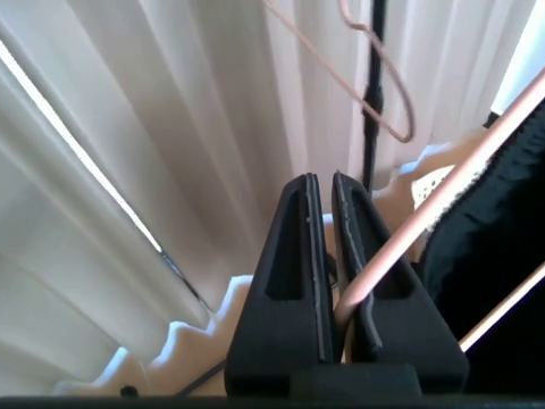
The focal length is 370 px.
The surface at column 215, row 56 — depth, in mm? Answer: 713 millimetres
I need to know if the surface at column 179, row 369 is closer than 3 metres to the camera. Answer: yes
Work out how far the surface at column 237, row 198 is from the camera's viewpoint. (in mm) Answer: 1003 millimetres
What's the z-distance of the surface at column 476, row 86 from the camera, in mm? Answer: 1145 millimetres
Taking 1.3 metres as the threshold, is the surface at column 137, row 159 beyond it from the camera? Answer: no
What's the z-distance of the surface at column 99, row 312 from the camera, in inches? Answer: 37.3 inches
